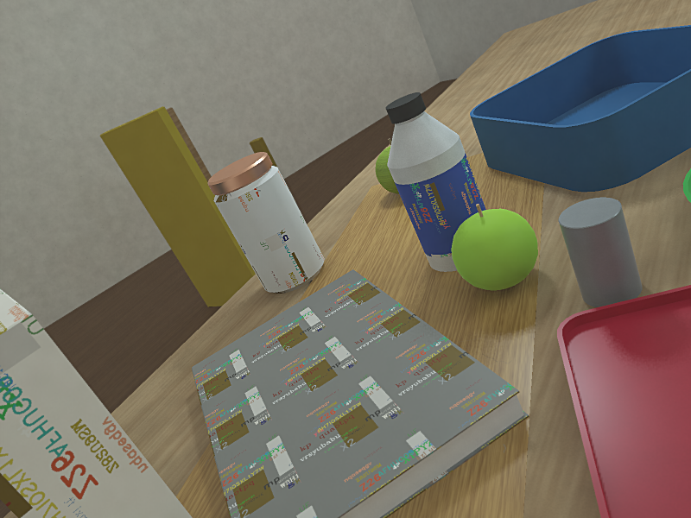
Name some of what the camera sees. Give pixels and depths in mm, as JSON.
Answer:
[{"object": "jar", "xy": [267, 223], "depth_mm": 566}, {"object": "book", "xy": [345, 407], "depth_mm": 364}]

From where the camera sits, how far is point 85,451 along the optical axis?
11.04 inches

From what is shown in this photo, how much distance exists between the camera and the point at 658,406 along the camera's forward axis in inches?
11.29

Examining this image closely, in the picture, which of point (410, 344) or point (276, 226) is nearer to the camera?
point (410, 344)

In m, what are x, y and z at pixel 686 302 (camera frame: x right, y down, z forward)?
(0.202, 0.026, 0.340)

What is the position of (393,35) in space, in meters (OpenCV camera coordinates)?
(0.382, -1.781, 4.570)

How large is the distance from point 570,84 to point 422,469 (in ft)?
1.84

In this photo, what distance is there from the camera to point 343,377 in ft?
1.29

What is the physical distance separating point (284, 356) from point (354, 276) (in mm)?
108

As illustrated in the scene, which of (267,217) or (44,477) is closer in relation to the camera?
(44,477)

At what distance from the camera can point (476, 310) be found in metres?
0.43

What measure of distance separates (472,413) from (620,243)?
14.2cm

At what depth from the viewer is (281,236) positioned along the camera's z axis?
1.885 ft

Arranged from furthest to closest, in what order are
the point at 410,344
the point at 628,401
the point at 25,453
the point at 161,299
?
the point at 161,299 → the point at 410,344 → the point at 628,401 → the point at 25,453

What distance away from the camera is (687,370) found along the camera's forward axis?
0.30 metres

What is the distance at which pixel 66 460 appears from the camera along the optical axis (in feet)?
0.90

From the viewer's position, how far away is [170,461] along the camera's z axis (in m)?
0.43

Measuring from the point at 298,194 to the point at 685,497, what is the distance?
139.69 inches
